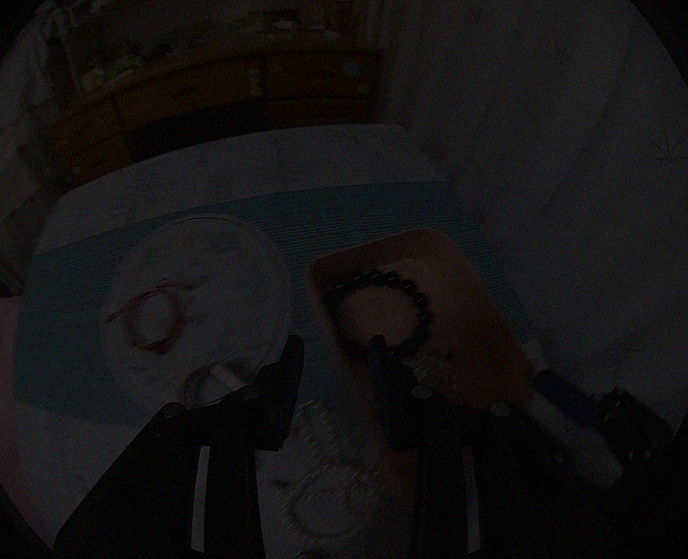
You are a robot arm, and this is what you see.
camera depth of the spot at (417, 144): 378 millimeters
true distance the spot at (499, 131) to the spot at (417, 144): 149 millimeters
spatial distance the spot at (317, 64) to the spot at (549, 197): 695 millimeters
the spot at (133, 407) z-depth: 154 millimeters
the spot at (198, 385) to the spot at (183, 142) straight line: 841 millimeters
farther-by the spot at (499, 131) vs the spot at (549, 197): 63 millimeters
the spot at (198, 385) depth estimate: 177 millimeters
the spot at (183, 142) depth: 702 millimeters
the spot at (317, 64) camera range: 600 millimeters
